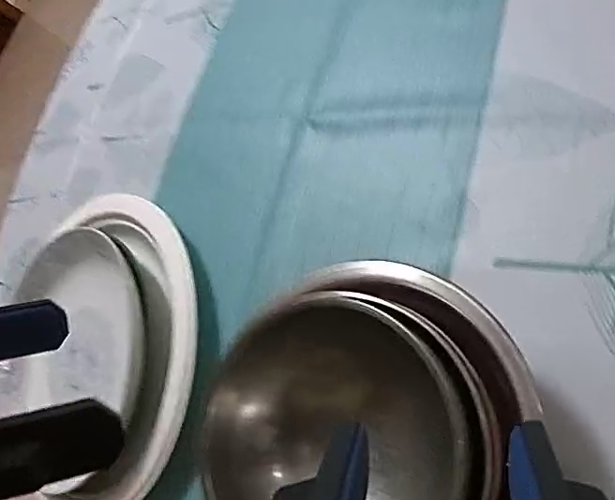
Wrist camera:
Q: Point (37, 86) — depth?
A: 97.7 in.
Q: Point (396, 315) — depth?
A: 7.5 in.
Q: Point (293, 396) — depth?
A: 8.3 in.
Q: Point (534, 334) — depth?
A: 9.1 in.
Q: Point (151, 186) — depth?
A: 16.0 in.
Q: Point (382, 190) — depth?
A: 11.7 in.
